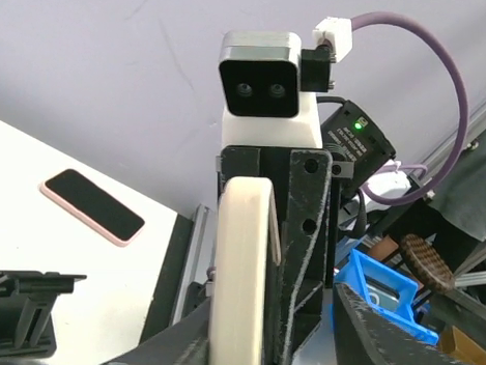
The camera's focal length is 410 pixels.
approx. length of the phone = 14.8 cm
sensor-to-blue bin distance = 87.0 cm
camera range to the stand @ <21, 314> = 39.3 cm
